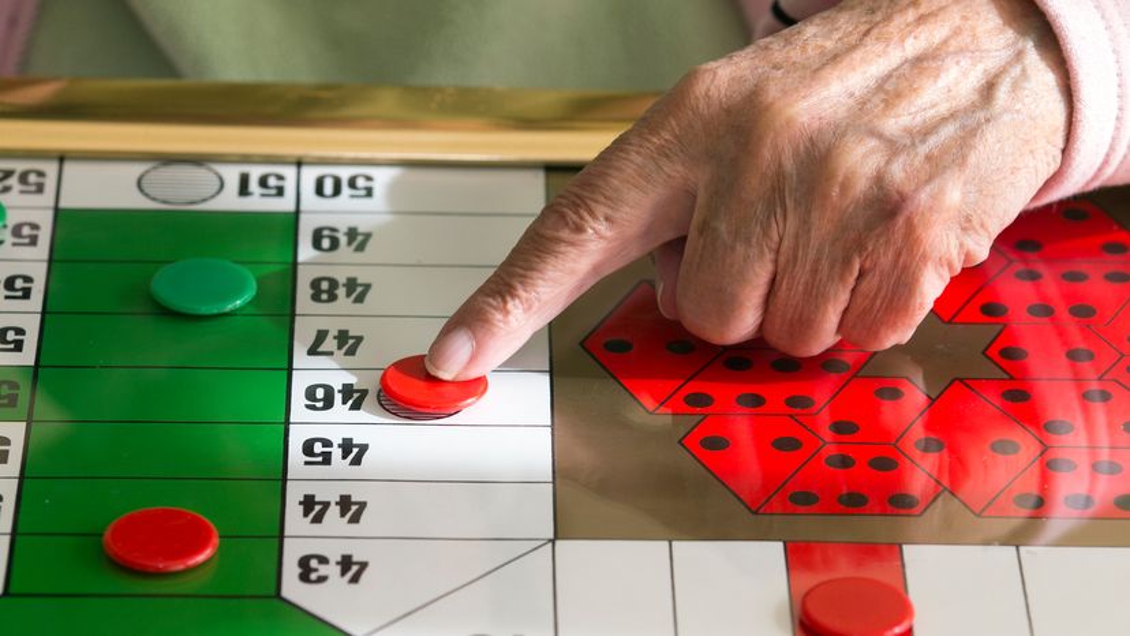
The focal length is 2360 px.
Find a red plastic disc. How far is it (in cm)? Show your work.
Pixel: (160, 539)
Edges: (103, 541), (219, 539)
Span in the image = √((219 - 103)² + (541 - 539)²) = 116 px
True span ≈ 2.2 cm
Distance from the camera = focal length × true span / span in the image = 2360 × 2.2 / 116 = 44.8 cm
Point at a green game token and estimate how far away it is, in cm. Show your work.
Pixel: (202, 285)
Edges: (149, 285), (255, 287)
Span in the image = √((255 - 149)² + (287 - 285)²) = 106 px
True span ≈ 2.2 cm
Distance from the camera = focal length × true span / span in the image = 2360 × 2.2 / 106 = 49.0 cm
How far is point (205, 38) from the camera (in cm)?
58.6
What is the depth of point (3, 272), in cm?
49.7
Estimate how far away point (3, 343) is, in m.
0.48
